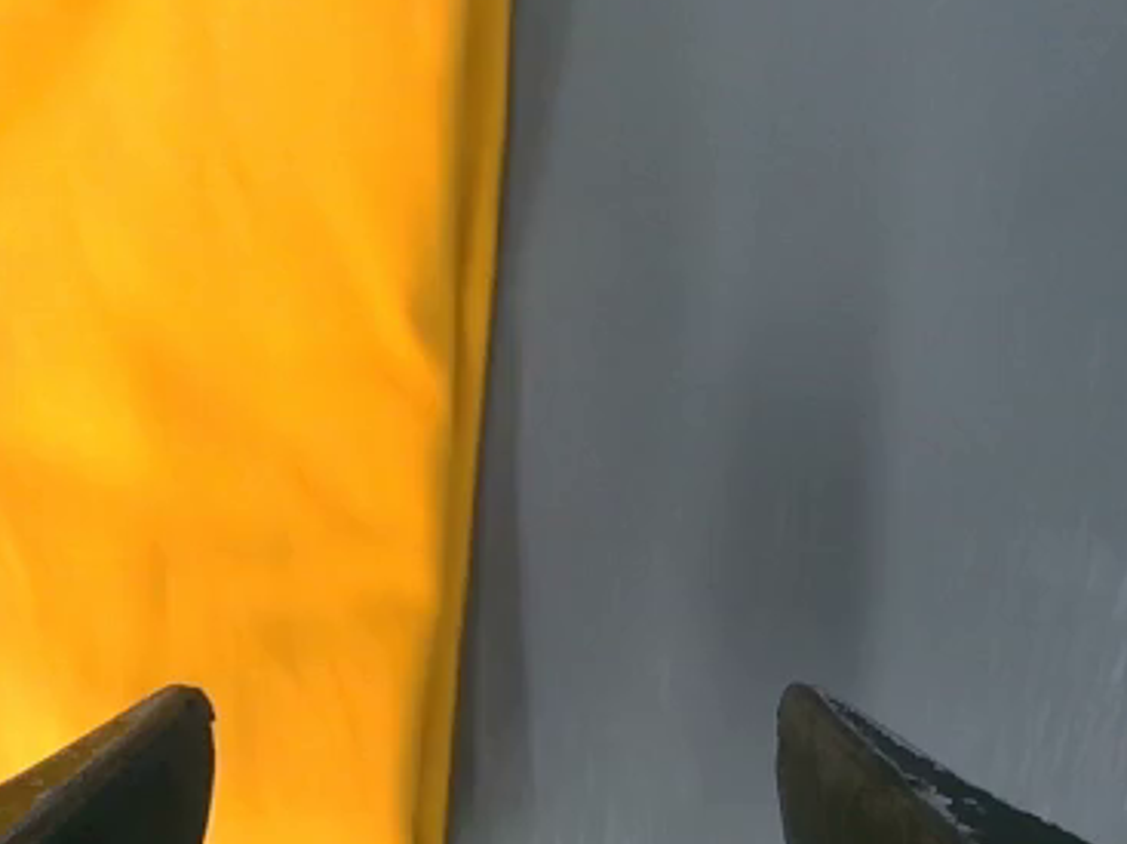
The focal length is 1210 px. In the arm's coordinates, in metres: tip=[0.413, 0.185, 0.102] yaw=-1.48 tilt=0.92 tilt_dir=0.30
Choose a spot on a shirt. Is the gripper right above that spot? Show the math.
Shirt: at (96, 323)
Where the gripper would land: (607, 665)
Offset right in the image ≈ -0.092 m
Offset up in the image ≈ 0.063 m
Image right, in the arm's axes = (cos(yaw), sin(yaw)) = (cos(-1.48), sin(-1.48)) = (0.091, -0.996)
Image up, in the arm's axes = (-sin(yaw), cos(yaw)) = (0.996, 0.091)
Move = offset right × image right + offset up × image up = -0.092 × (0.091, -0.996) + 0.063 × (0.996, 0.091) = (0.054, 0.097) m
Goal = tip + move = (0.413, 0.185) + (0.054, 0.097) = (0.467, 0.282) m
Length of the move = √(0.054² + 0.097²) = 0.111 m
Lined up (within 0.02 m)? 0.111 ≥ 0.02, so no
